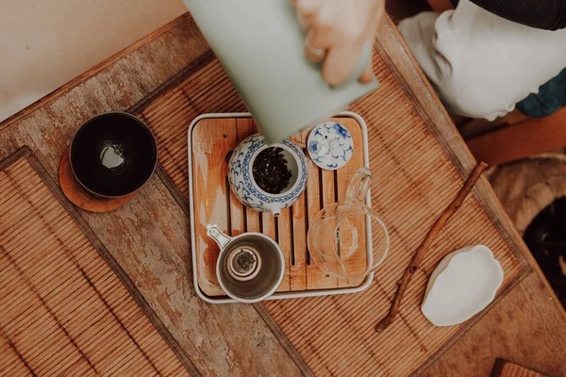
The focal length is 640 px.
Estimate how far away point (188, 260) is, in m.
0.837
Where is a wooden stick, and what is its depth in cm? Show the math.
Location: (426, 245)
Endpoints: (375, 330), (481, 162)
Apparent size = √((481 - 375)² + (330 - 162)²) = 199 px
True size ≈ 27.7 cm
Depth = focal length · true size / apparent size = 640 · 27.7 / 199 = 89.1 cm
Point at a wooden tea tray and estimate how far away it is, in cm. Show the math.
Location: (243, 218)
Endpoints: (189, 154), (370, 280)
Apparent size = √((370 - 189)² + (280 - 154)²) = 221 px
True size ≈ 29.0 cm
Depth = focal length · true size / apparent size = 640 · 29.0 / 221 = 84.0 cm
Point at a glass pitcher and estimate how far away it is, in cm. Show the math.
Location: (349, 235)
Endpoints: (341, 278), (361, 168)
Apparent size = √((361 - 341)² + (278 - 168)²) = 112 px
True size ≈ 14.6 cm
Depth = focal length · true size / apparent size = 640 · 14.6 / 112 = 83.4 cm
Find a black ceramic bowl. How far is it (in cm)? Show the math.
Location: (113, 155)
Endpoints: (73, 169), (155, 140)
Apparent size = √((155 - 73)² + (169 - 140)²) = 87 px
True size ≈ 11.0 cm
Depth = focal length · true size / apparent size = 640 · 11.0 / 87 = 80.9 cm
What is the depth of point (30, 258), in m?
0.811
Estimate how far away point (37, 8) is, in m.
1.154
